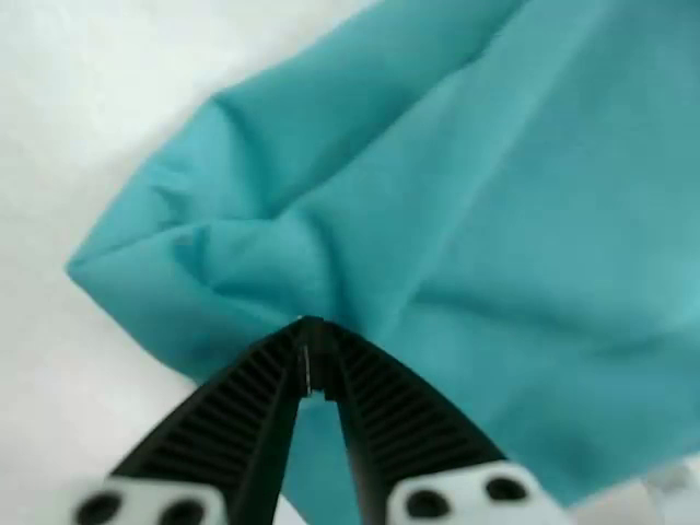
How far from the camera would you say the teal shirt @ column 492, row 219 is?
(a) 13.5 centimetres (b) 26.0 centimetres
(a)
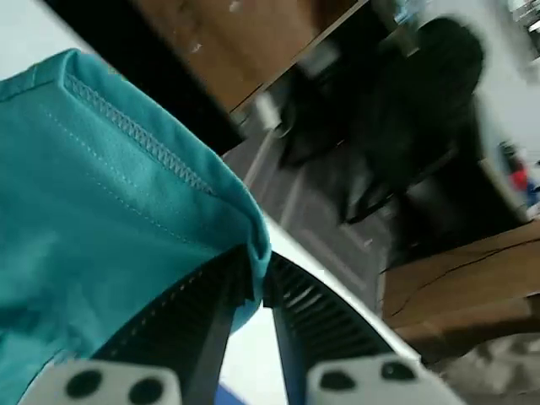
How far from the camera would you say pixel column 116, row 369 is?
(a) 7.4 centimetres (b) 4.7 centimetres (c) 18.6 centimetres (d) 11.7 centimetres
(a)
